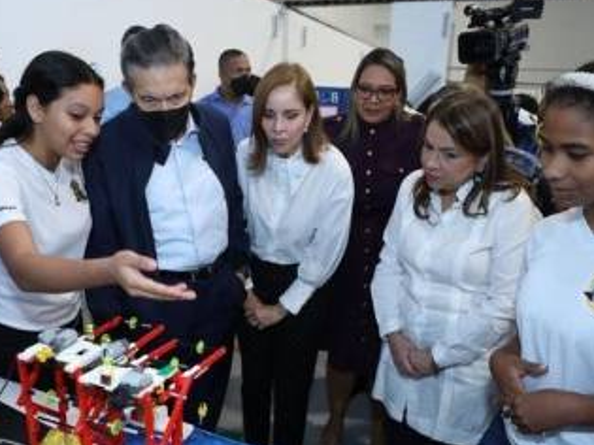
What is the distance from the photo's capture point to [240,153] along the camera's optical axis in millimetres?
1955

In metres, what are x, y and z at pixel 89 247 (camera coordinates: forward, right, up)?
(1.64, -0.62, -0.08)

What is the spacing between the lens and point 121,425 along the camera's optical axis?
44.2 inches

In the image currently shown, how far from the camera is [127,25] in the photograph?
364 cm

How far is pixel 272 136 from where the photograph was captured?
5.98 feet

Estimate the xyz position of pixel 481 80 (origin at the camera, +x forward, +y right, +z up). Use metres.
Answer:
(2.56, 0.81, 0.62)

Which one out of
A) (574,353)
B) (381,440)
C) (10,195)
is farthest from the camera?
(381,440)

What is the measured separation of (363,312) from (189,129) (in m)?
0.98

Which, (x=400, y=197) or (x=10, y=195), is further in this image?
(x=400, y=197)

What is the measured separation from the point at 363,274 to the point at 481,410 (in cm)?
69

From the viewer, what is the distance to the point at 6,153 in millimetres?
1415

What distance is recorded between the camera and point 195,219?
165cm

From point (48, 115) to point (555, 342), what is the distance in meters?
1.31

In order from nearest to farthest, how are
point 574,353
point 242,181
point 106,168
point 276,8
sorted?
point 574,353
point 106,168
point 242,181
point 276,8

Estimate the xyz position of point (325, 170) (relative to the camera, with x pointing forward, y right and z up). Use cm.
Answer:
(186, 9, 17)

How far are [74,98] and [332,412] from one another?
5.69 feet

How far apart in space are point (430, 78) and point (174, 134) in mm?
2833

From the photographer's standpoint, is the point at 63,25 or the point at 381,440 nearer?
the point at 381,440

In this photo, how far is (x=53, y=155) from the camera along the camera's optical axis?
4.93 ft

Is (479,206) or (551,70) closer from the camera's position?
(479,206)

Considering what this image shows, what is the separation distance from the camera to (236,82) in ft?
12.8

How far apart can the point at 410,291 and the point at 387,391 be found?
1.10 feet

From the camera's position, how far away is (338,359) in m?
2.22
